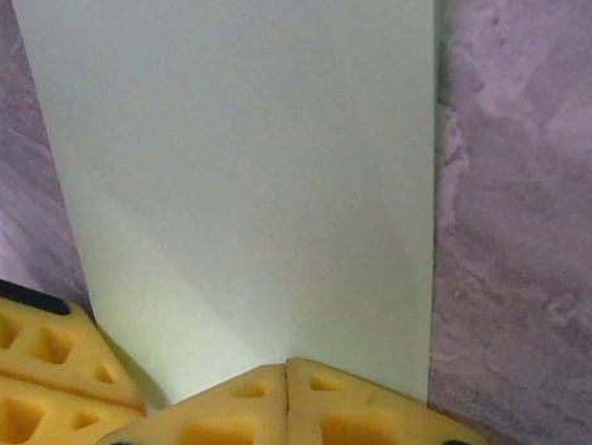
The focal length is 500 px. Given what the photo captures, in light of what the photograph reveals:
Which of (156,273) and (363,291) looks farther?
(156,273)

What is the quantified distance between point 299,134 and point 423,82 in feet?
0.069

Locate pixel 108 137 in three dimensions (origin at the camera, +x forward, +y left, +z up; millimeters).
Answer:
(111, 42, 19)

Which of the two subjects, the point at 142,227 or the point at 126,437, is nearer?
the point at 126,437

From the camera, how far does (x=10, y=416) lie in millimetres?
112

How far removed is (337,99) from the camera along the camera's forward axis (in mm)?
69

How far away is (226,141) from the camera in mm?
86

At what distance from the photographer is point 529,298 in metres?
0.061

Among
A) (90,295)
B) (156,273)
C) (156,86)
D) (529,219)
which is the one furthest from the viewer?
(90,295)

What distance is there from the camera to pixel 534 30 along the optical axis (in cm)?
5.2

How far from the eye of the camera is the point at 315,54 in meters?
0.069

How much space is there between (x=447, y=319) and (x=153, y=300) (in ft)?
0.244

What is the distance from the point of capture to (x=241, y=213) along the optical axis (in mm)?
90

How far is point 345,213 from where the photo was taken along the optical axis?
0.245ft

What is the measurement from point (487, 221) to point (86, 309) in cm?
12.8

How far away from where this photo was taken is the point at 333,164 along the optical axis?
7.3 centimetres

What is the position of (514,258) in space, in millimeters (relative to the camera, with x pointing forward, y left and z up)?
(61, -26, -4)

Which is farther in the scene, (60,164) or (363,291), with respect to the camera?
(60,164)

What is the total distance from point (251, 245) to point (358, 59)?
0.040m

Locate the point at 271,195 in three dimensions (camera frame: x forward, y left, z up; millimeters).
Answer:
(83, 4, 5)

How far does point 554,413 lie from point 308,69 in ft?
0.182

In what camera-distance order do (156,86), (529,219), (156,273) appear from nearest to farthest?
(529,219) → (156,86) → (156,273)

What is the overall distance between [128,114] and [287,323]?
5.4cm
